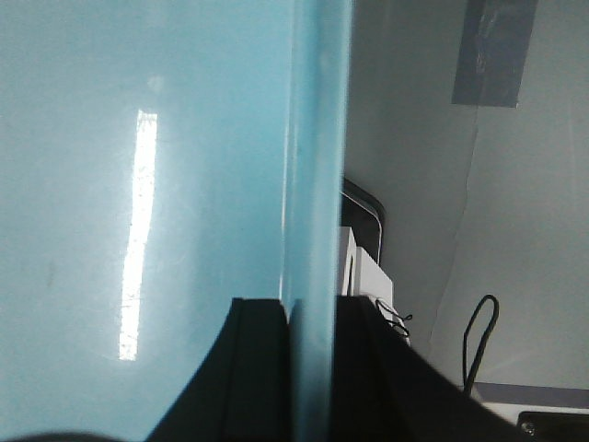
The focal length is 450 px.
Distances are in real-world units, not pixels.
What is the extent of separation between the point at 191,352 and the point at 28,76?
123mm

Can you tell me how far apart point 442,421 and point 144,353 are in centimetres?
14.8

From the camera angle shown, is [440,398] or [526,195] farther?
[526,195]

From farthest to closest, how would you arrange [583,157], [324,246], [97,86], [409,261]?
1. [409,261]
2. [583,157]
3. [97,86]
4. [324,246]

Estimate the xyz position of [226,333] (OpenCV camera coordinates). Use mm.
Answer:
(-15, 28, 98)

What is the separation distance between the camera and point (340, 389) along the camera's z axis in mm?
80

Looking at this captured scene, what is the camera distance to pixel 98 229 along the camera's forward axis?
0.581 feet

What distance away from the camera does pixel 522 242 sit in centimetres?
105.6

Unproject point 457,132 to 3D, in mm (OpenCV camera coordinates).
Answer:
(328, -148, 918)

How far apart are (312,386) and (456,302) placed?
115.5 cm

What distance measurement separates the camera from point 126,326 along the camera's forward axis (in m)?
0.18

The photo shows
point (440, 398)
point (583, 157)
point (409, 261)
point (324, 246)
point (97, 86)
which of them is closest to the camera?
point (440, 398)

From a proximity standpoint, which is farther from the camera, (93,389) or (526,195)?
(526,195)

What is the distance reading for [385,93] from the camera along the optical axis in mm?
1003

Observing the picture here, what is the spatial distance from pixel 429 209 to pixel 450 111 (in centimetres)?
22.6

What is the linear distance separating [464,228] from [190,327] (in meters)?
0.96

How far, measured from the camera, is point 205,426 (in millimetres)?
70

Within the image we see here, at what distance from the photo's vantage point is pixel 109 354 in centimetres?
18.5

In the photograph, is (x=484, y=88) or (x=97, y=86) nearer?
(x=97, y=86)

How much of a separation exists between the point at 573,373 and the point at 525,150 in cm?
62.5

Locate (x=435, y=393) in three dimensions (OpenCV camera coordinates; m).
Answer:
(0.023, 0.031, 0.074)

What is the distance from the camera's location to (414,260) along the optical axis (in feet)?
3.68

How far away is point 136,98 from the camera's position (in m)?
0.17
